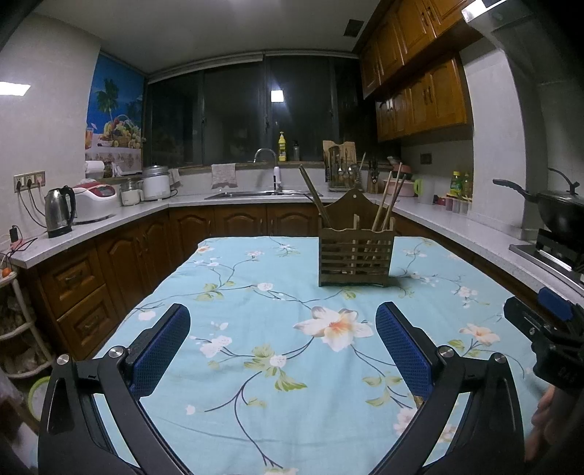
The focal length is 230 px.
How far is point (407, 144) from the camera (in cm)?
165.1
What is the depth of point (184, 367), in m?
0.226
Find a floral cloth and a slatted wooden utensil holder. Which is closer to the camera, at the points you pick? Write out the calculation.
Floral cloth: pixel (283, 378), depth ≈ 22.0 cm
Slatted wooden utensil holder: pixel (351, 256), depth ≈ 41.0 cm
Comparison: 22.0 < 41.0
Closer: floral cloth
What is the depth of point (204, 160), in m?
2.047
